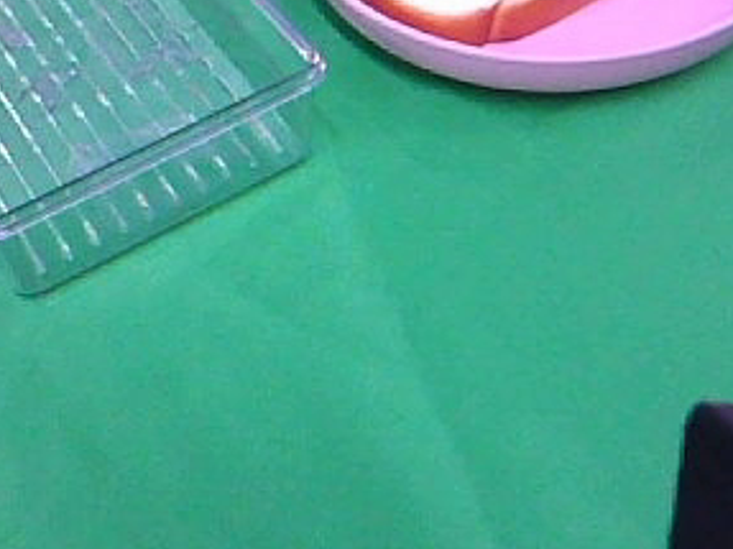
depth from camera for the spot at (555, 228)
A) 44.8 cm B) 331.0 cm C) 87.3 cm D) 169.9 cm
A)
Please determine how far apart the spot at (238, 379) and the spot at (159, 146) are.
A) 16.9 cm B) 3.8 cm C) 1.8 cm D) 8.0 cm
D)
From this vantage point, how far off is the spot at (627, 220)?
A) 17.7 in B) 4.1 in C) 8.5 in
A)
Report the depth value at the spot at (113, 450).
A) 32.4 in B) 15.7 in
B)
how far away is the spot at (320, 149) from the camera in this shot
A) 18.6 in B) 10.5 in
A)
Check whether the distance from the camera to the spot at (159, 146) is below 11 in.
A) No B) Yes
A)
